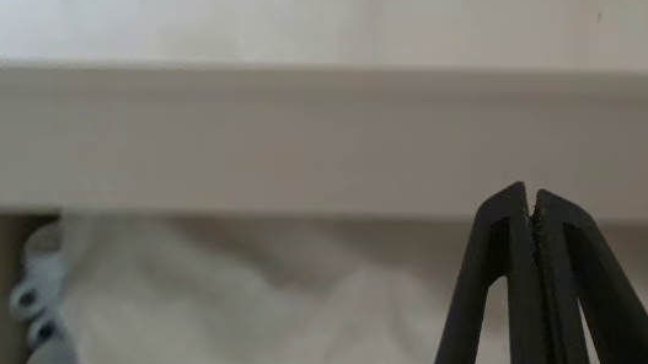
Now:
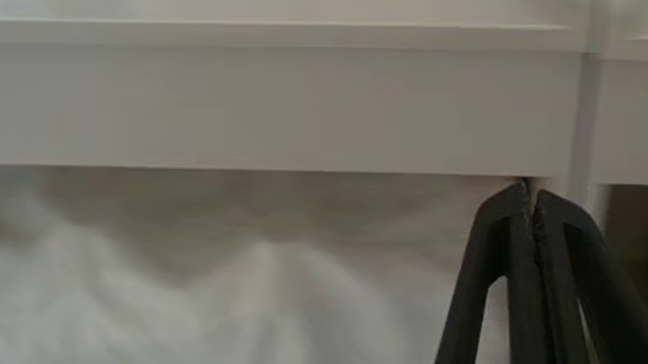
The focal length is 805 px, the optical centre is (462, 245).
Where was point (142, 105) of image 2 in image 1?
[633, 158]
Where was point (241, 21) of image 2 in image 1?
out of view
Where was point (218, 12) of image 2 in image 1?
out of view
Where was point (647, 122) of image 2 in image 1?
out of view
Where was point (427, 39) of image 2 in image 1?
out of view
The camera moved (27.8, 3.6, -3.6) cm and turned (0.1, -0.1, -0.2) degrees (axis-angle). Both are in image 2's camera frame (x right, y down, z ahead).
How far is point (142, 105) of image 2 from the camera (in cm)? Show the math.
Same point in image 1: (633, 158)
Lens distortion: small
Corrected for the turn = (633, 158) rotated by (-0.1, 0.1, 0.2) degrees = (635, 160)
Parallax in x = 635 - 142 = 493 px
Pixels from centre = 635 - 462 = 173 px
Depth = (focal length * move right - pixels from centre * move ahead) / parallax = (805 * 27.8 - 173 * (-3.6)) / 493 = (22379 - (-622.8)) / 493 = 23001.8 / 493 = 46.7 cm
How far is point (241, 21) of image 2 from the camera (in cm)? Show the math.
Same point in image 1: out of view, so can't triangulate
Estimated depth ≈ 42.6 cm
